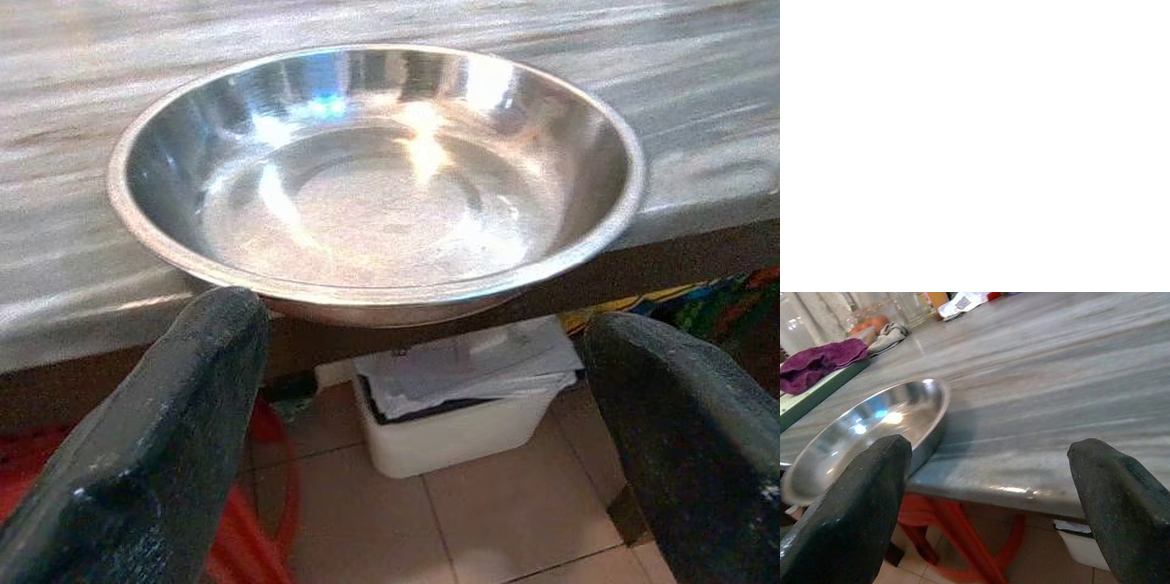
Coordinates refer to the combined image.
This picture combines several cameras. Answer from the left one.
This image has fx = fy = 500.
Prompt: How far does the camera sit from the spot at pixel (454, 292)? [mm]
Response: Approx. 119 millimeters

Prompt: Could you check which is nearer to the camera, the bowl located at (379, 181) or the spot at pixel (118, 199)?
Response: The spot at pixel (118, 199)

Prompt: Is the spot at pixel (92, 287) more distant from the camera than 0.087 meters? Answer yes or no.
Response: Yes

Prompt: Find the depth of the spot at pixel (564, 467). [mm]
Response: Approx. 874 millimeters

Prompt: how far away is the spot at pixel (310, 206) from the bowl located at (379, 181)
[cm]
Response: Approx. 2.9 centimeters

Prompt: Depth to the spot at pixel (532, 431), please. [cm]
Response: Approx. 85.4 centimeters

